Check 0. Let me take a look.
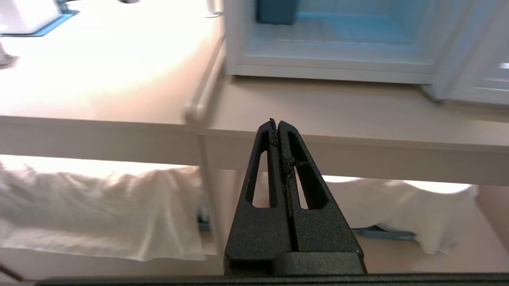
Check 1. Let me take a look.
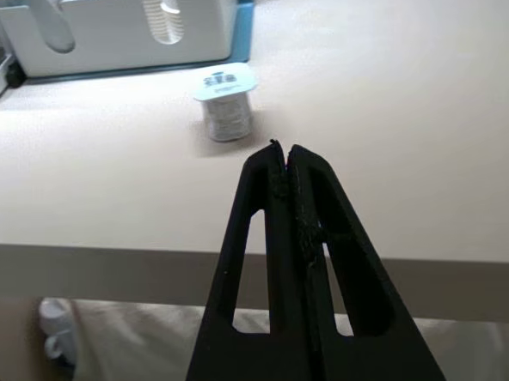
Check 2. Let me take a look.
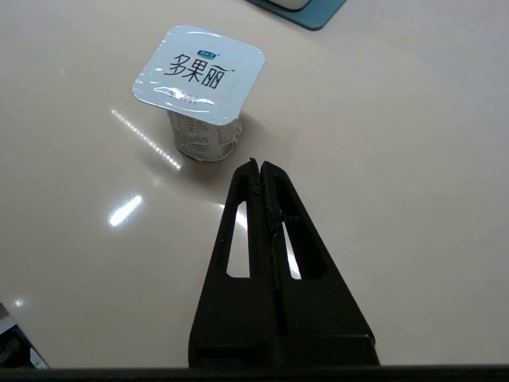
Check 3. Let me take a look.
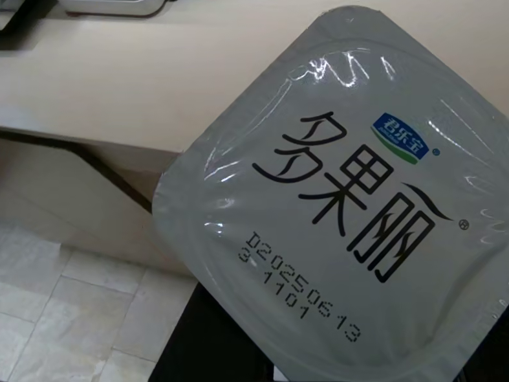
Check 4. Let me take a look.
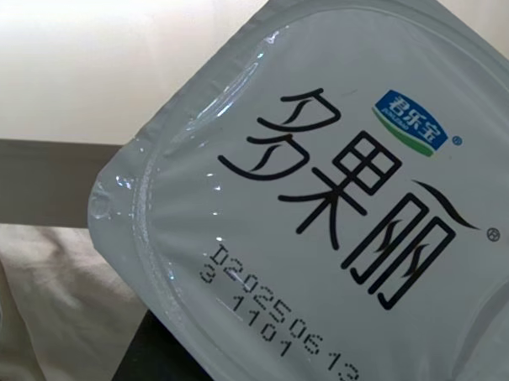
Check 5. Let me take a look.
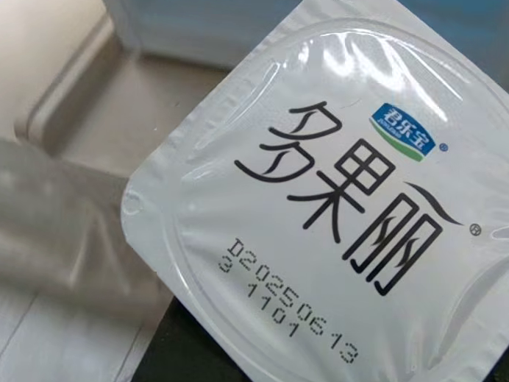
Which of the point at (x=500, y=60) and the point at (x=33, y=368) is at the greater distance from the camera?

The point at (x=33, y=368).

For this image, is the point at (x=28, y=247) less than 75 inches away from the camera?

Yes.

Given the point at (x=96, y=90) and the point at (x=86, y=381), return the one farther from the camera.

The point at (x=86, y=381).

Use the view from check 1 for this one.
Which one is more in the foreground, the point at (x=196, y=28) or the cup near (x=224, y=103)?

The cup near (x=224, y=103).

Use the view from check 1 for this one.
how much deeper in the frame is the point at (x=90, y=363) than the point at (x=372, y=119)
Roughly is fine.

Approx. 12 inches.

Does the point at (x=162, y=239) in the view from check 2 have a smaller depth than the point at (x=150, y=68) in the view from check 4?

Yes.

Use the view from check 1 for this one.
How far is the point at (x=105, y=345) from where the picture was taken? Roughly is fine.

Approx. 34 inches.

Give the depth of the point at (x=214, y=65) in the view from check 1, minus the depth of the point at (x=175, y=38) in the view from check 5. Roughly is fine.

10 inches.

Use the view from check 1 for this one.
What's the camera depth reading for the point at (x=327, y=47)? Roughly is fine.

Approx. 27 inches.

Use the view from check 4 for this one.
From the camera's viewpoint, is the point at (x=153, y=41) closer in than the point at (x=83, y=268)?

Yes.

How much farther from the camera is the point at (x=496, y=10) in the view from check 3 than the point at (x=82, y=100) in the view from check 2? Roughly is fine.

8 inches.

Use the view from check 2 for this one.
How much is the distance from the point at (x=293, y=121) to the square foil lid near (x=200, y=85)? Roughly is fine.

Approx. 3 inches.

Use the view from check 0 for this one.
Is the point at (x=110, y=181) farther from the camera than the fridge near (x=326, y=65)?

Yes.

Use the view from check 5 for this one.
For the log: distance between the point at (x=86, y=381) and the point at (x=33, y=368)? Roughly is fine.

Approx. 6 inches.

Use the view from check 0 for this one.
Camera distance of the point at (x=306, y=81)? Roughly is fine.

Approx. 19 inches.

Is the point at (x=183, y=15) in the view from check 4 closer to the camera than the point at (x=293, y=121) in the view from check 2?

No.

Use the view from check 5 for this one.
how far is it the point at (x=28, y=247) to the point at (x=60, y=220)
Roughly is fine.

Approx. 5 inches.

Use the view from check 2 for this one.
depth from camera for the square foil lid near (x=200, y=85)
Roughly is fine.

Approx. 8 inches.

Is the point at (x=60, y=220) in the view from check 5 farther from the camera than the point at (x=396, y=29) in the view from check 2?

Yes.

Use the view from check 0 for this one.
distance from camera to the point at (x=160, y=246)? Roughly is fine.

Approx. 29 inches.

